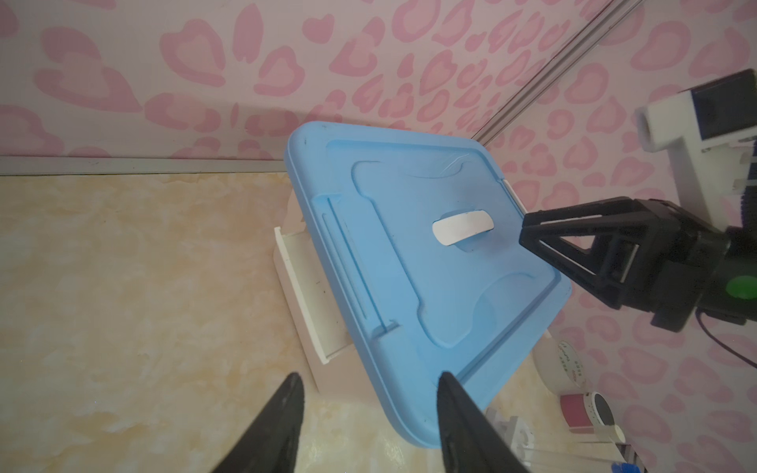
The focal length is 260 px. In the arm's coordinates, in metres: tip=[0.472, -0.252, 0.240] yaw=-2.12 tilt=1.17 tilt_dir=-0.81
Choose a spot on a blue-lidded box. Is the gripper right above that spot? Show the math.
Blue-lidded box: at (409, 245)
Going straight down, the gripper lands at: (241, 422)
Gap right in the picture ≈ 0.069 m
Gap up in the picture ≈ 0.107 m
Picture right, in the arm's axes = (cos(yaw), sin(yaw)) = (cos(-2.12), sin(-2.12)) = (-0.522, -0.853)
Picture up, in the arm's axes = (-sin(yaw), cos(yaw)) = (0.853, -0.522)
Move = gap right × picture right + gap up × picture up = 0.069 × (-0.522, -0.853) + 0.107 × (0.853, -0.522) = (0.055, -0.115) m
Target = tip + move = (0.472, -0.252) + (0.055, -0.115) = (0.527, -0.367) m
Length of the move = √(0.055² + (-0.115)²) = 0.127 m
Lined up (within 0.02 m)? 0.127 ≥ 0.02, so no
